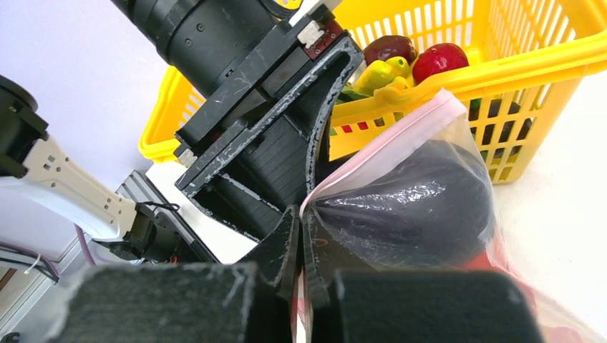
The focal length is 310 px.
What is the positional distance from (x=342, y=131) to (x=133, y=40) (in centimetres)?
61.5

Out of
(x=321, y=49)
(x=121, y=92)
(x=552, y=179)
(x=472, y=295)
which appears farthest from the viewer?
(x=121, y=92)

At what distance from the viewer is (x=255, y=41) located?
0.447 feet

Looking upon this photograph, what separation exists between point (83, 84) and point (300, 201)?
2.411 ft

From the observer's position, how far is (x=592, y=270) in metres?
0.318

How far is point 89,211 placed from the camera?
1.457ft

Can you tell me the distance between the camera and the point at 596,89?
0.406 metres

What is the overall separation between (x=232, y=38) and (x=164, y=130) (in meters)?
0.280

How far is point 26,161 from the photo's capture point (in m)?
0.336

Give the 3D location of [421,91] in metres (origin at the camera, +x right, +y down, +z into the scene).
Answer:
(0.087, -0.059, 0.219)

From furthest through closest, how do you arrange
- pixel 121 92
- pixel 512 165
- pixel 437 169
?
pixel 121 92 → pixel 512 165 → pixel 437 169

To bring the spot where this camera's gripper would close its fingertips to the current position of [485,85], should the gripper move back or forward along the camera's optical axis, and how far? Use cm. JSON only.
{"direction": "forward", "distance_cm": 5.7}

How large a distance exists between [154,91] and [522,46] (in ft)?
2.433

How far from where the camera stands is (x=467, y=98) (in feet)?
0.718

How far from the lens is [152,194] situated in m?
0.744

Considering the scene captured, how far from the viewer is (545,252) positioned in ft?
1.125

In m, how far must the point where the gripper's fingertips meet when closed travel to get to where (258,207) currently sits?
0.021

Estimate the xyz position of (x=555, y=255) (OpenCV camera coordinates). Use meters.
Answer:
(0.285, 0.093, 0.338)

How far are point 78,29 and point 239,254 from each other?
0.551 m

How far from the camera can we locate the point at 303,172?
14.6 centimetres

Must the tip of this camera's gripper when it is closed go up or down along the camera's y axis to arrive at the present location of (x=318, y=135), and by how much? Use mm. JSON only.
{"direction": "up", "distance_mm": 34}

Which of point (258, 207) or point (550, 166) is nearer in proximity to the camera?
point (258, 207)

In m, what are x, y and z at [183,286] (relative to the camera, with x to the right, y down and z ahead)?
(-0.012, 0.012, 0.031)

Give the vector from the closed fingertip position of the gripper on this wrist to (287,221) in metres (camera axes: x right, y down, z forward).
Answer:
(-0.004, 0.000, -0.033)

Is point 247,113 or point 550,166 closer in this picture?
point 247,113

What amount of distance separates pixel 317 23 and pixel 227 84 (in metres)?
0.044

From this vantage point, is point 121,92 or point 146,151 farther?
point 121,92
